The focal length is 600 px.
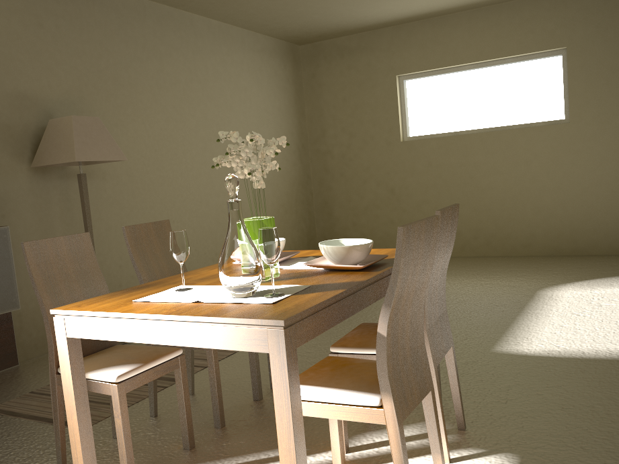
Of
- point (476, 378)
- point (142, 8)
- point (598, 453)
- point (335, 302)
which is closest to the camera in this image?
point (335, 302)

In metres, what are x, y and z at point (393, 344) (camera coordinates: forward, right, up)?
(1.89, 0.27, -0.36)

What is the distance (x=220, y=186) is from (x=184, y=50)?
1473 millimetres

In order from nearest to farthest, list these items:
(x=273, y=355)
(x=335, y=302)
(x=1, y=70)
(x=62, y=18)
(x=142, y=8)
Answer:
(x=273, y=355) → (x=335, y=302) → (x=1, y=70) → (x=62, y=18) → (x=142, y=8)

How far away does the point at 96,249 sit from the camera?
5090mm

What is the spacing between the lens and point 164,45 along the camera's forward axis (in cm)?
591

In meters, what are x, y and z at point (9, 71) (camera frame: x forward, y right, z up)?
(4.45, -2.22, 1.19)

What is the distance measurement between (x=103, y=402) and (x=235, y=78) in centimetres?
448

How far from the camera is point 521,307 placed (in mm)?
4739

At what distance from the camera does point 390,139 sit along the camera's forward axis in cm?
781

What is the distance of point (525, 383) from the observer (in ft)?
10.3

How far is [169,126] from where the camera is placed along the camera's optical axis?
5.93 meters

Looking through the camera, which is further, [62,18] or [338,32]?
[338,32]

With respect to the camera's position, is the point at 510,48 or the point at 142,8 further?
the point at 510,48

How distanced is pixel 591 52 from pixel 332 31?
10.1 feet

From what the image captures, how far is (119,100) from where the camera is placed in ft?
17.6

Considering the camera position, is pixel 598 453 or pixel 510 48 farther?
pixel 510 48

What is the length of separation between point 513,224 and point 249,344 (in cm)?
605

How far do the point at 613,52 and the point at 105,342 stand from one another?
6.14 m

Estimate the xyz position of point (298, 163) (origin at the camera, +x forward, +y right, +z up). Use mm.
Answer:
(8133, -155, 934)

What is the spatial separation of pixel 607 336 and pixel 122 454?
3.04m

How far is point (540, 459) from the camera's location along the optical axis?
2.34 metres

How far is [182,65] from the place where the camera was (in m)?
6.13
